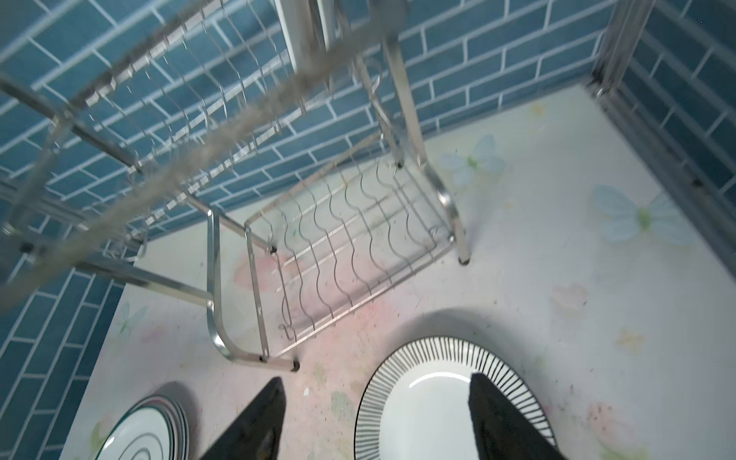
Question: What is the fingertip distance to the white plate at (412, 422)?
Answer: 27.6 centimeters.

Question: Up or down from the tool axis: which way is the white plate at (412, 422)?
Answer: Down.

